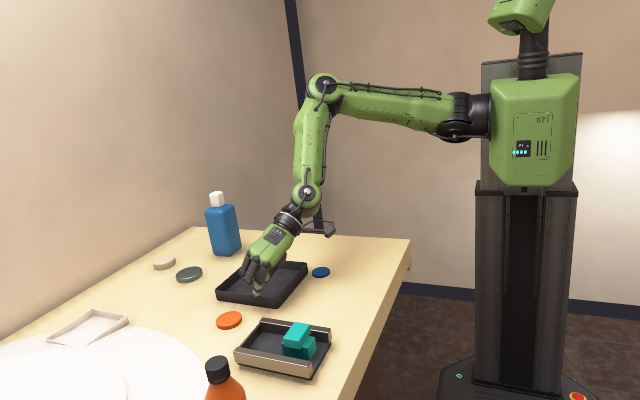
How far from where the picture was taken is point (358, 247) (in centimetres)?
107.4

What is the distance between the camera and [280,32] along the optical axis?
1901mm

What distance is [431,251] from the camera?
243.8 centimetres

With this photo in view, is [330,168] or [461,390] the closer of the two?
[461,390]

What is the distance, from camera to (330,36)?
2.238m

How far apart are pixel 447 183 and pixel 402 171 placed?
0.259 m

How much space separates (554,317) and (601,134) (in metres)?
1.121

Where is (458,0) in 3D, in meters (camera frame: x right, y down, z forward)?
(0.665, -0.959, 1.944)

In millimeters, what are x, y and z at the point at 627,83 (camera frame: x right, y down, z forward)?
(1369, -518, 1801)

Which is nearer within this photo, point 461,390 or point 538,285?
point 538,285

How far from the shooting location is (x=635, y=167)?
74.62 inches

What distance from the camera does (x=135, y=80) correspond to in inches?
45.35

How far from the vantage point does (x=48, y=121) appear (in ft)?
3.059

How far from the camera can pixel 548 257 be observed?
1184mm

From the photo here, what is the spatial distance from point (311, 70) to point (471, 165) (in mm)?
1047

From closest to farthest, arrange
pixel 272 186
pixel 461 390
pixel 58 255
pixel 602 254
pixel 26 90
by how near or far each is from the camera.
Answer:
pixel 26 90 → pixel 58 255 → pixel 461 390 → pixel 272 186 → pixel 602 254

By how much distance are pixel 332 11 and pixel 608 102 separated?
1.418 metres

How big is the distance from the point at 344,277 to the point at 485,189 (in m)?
0.545

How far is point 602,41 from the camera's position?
70.27 inches

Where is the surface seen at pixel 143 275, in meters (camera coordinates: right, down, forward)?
(-0.466, 0.199, 1.067)

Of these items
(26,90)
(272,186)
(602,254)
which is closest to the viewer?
(26,90)

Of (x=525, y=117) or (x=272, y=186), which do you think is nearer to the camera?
(x=525, y=117)

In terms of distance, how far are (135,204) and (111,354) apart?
1.738ft
